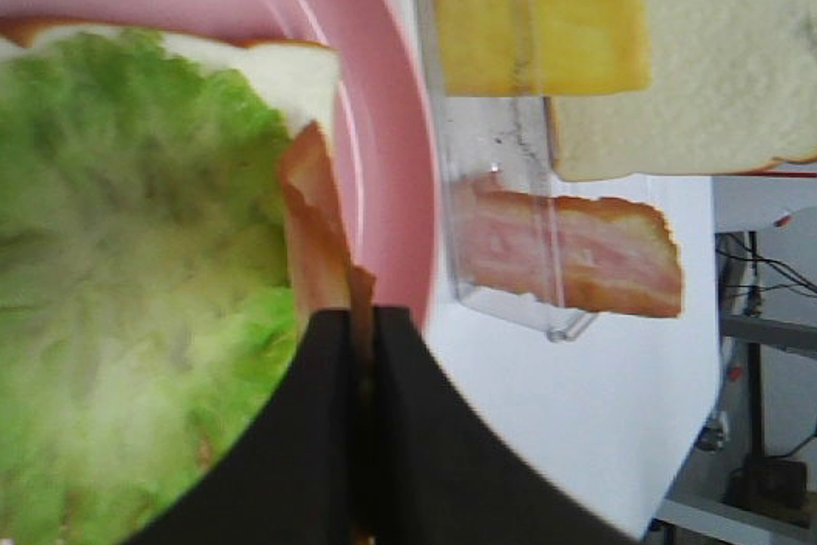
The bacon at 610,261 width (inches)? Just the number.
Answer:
1.7
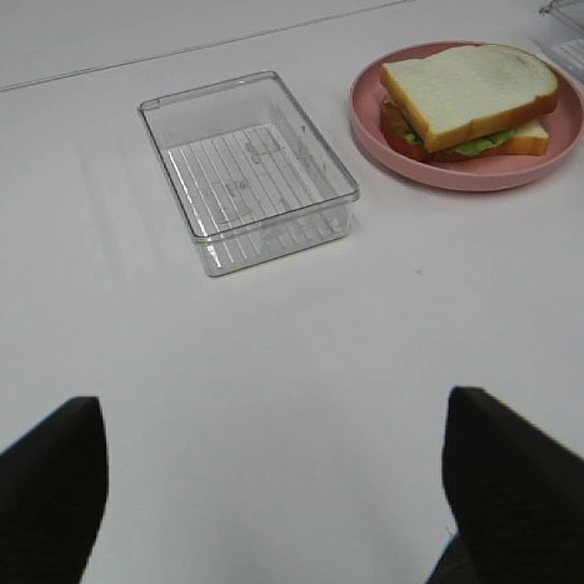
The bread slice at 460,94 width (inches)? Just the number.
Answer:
5.4
